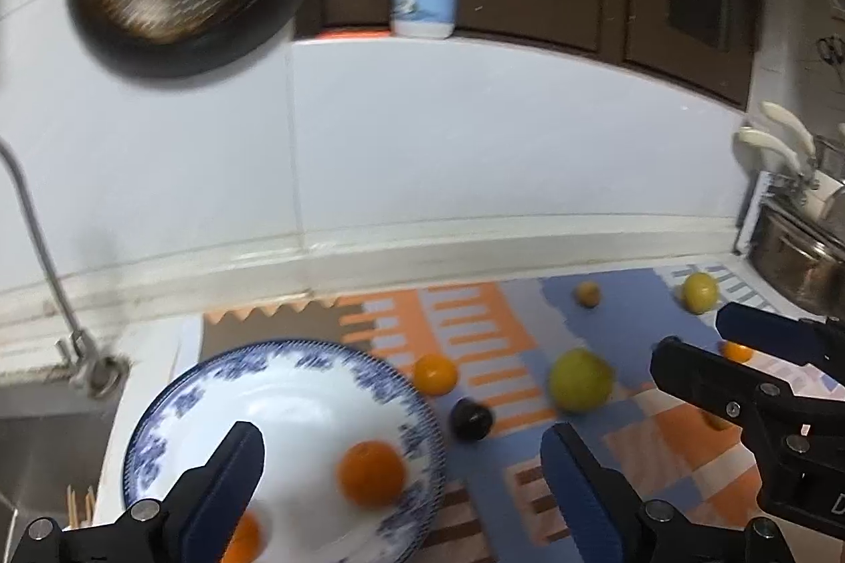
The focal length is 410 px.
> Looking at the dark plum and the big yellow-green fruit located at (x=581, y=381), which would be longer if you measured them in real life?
the big yellow-green fruit
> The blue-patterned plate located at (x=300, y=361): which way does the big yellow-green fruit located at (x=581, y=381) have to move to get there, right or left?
left
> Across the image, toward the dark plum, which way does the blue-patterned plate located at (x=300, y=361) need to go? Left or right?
right
